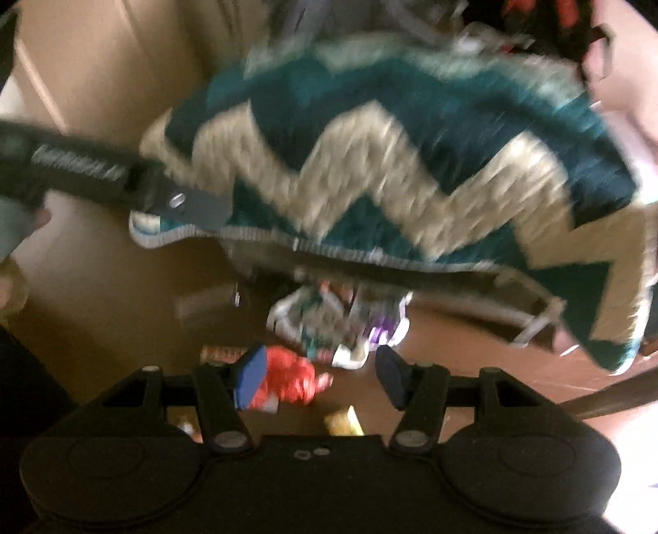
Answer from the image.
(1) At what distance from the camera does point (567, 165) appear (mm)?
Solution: 195 millimetres.
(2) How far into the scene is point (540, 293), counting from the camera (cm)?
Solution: 36.4 centimetres.
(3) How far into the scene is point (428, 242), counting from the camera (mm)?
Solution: 326 millimetres.
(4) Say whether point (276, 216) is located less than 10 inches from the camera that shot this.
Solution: No.
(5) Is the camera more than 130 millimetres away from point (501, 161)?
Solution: Yes.
